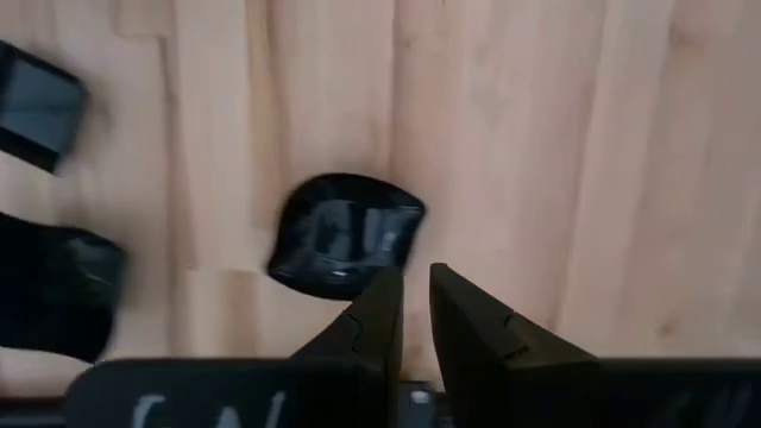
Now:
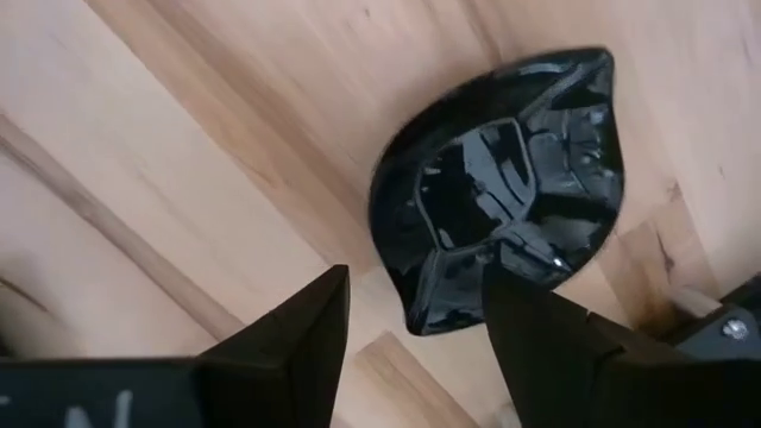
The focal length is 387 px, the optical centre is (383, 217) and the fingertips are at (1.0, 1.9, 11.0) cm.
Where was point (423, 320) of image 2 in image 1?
[275, 271]
